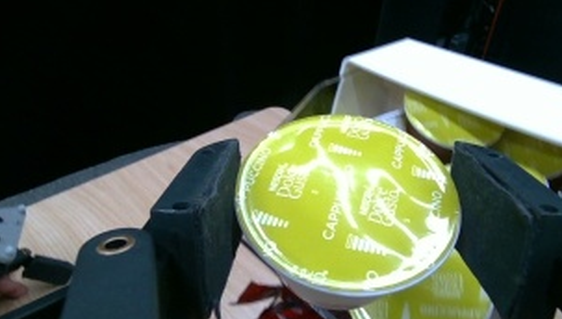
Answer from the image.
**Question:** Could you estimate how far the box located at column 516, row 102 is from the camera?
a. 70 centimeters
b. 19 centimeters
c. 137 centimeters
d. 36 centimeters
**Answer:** b

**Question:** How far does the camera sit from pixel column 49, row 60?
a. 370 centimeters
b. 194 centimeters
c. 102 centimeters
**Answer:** c

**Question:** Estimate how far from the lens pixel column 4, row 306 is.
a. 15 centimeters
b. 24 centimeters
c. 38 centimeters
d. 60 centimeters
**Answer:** c

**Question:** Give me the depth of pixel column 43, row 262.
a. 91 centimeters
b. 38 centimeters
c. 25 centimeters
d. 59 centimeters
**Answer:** b

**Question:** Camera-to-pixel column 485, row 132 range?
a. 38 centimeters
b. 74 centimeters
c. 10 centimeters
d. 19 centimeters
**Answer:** d

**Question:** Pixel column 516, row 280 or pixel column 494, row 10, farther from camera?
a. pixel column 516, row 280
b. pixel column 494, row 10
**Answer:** b

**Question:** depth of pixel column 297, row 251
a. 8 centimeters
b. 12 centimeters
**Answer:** a

